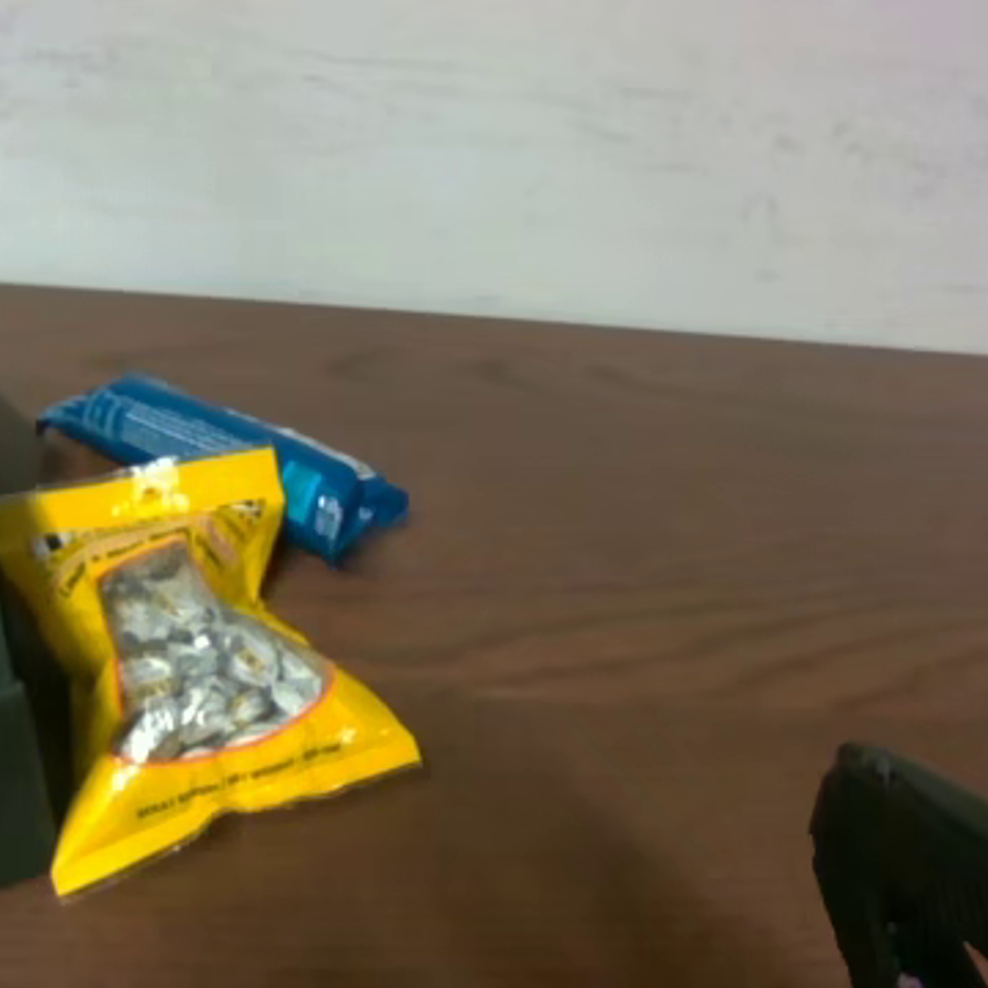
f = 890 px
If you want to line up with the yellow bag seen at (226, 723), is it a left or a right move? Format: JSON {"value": "left"}
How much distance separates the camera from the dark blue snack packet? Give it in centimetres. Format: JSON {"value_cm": 40.5}
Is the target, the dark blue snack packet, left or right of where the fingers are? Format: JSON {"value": "left"}
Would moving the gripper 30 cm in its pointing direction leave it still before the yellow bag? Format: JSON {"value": false}
